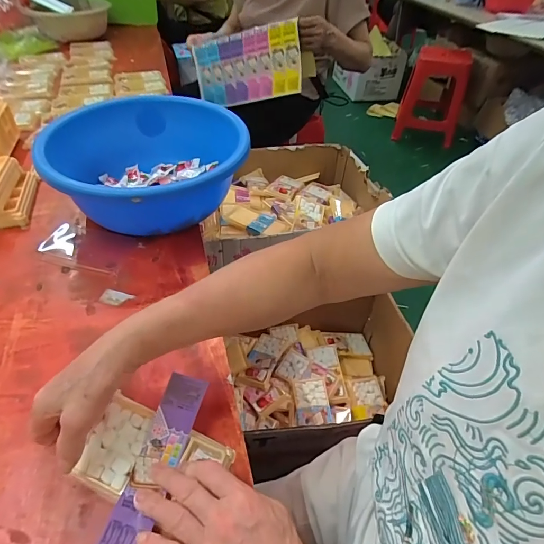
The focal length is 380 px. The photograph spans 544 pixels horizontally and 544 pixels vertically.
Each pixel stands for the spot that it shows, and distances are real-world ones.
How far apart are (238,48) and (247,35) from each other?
0.131 ft

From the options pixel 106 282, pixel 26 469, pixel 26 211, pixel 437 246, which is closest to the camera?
pixel 437 246

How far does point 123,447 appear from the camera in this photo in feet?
1.154

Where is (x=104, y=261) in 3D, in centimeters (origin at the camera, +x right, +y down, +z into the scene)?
(-24.9, -1.6, 54.7)

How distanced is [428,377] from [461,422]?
0.117 feet

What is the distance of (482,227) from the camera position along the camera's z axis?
9.28 inches

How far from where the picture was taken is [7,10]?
109.6 cm

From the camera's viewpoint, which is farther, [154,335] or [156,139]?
[156,139]

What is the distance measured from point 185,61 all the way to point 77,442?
70.39 inches

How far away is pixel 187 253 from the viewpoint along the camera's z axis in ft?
1.855

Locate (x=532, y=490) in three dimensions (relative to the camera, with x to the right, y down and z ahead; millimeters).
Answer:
(132, 110, 197)

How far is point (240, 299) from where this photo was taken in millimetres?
353

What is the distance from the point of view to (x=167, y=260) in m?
0.554

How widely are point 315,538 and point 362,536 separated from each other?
98 millimetres

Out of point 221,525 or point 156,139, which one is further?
point 156,139

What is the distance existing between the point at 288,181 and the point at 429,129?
1.646 meters

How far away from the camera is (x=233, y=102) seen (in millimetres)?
1120

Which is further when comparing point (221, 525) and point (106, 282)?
point (106, 282)

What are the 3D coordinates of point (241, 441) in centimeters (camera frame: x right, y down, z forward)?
(-3.2, 16.9, 38.0)

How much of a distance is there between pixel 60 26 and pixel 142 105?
0.893 meters

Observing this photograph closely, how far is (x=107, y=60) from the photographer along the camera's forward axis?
1.150 meters

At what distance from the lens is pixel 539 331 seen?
0.656 feet

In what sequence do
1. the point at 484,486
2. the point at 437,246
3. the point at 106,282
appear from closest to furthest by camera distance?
the point at 484,486 → the point at 437,246 → the point at 106,282
